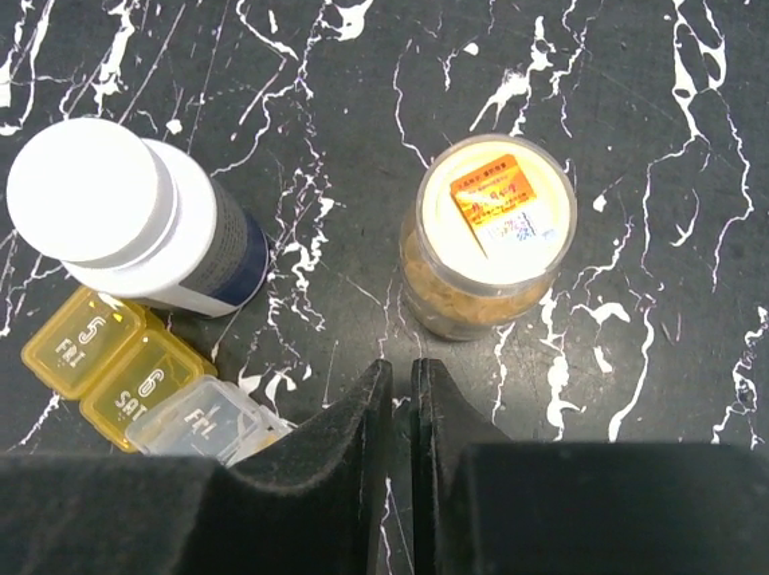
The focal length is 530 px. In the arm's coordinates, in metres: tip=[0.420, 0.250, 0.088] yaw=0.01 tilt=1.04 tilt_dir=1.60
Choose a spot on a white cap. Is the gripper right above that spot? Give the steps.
White cap: pixel (90, 197)
Spot straight below the gripper: (411, 376)
Offset right in the image ≈ -0.080 m
Offset up in the image ≈ 0.043 m
Image right, in the arm's axes = (cos(yaw), sin(yaw)) = (cos(0.01), sin(0.01)) = (1.000, 0.010)
Image up, in the arm's axes = (-sin(yaw), cos(yaw)) = (-0.010, 1.000)
Move = offset right × image right + offset up × image up = -0.080 × (1.000, 0.010) + 0.043 × (-0.010, 1.000) = (-0.080, 0.042) m
Goal = tip + move = (0.420, 0.250) + (-0.080, 0.042) = (0.340, 0.292) m
Distance to move = √((-0.080)² + 0.042²) = 0.090 m
Lined up (within 0.02 m)? 0.090 ≥ 0.02, so no
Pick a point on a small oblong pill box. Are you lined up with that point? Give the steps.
Small oblong pill box: pixel (156, 365)
Spot straight below the gripper: (411, 376)
Offset right in the image ≈ -0.093 m
Offset up in the image ≈ 0.003 m
Image right, in the arm's axes = (cos(yaw), sin(yaw)) = (cos(0.01), sin(0.01)) = (1.000, 0.010)
Image up, in the arm's axes = (-sin(yaw), cos(yaw)) = (-0.010, 1.000)
Move = offset right × image right + offset up × image up = -0.093 × (1.000, 0.010) + 0.003 × (-0.010, 1.000) = (-0.093, 0.002) m
Goal = tip + move = (0.420, 0.250) + (-0.093, 0.002) = (0.327, 0.252) m
Distance to move = √((-0.093)² + 0.002²) = 0.093 m
Lined up (within 0.02 m)? 0.093 ≥ 0.02, so no
